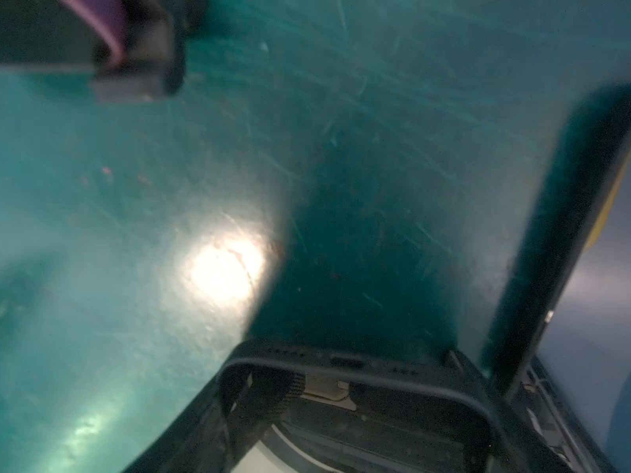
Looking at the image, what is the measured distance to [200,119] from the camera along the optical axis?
7.2 cm

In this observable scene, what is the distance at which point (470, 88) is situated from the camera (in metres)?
0.059

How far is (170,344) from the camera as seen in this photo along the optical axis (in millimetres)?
106

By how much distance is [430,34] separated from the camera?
0.056 meters

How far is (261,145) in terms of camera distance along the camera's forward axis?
7.2cm

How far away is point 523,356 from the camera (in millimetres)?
83

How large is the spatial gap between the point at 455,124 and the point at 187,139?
0.071 m

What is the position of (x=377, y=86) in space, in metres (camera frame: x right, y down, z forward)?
(0.015, -0.034, 0.062)

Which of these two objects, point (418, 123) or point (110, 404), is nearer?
point (418, 123)

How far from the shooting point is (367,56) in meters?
0.060

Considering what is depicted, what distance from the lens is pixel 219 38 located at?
0.206 feet

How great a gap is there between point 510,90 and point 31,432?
0.227 m

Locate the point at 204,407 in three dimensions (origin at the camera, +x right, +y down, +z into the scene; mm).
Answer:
(-28, 42, 76)

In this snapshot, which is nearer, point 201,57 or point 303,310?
point 201,57

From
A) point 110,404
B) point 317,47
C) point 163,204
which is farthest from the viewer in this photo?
point 110,404

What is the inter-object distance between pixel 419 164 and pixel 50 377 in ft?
0.534

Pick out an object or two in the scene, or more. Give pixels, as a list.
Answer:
- phone (351,363)

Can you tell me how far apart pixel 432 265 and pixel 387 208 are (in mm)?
22
